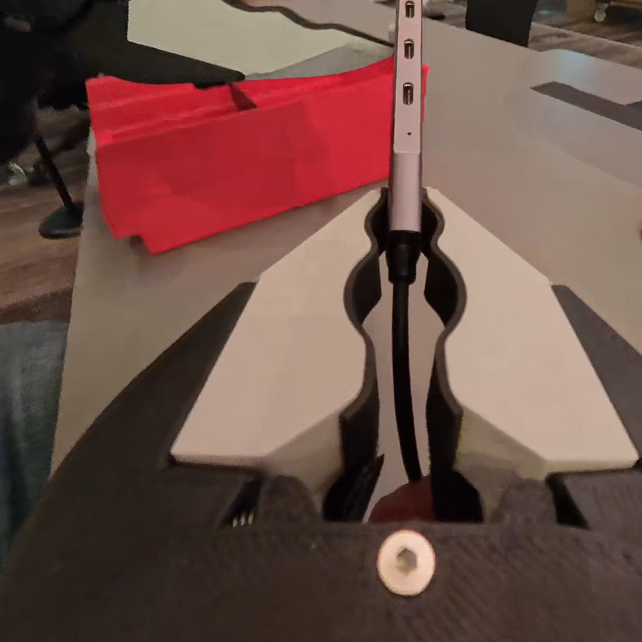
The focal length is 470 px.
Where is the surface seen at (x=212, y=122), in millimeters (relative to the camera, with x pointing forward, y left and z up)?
(355, 79, 152)

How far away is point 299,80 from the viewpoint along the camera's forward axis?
1.769ft

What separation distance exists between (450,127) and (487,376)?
0.537 metres

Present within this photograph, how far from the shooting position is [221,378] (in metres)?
0.081

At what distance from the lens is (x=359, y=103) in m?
0.385

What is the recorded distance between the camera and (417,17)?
0.129 m

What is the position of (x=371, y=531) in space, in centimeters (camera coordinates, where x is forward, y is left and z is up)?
(5.7, -0.6, -2.3)

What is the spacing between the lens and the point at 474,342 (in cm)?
8.0

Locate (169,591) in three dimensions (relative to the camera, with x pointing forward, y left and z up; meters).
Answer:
(0.056, 0.014, -0.026)

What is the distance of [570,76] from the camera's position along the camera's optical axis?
0.600m

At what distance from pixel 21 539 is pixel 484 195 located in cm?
41.4

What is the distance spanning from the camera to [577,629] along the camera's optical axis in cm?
4.7

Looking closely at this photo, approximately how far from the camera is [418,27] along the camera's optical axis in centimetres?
12.8

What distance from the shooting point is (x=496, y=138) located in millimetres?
488
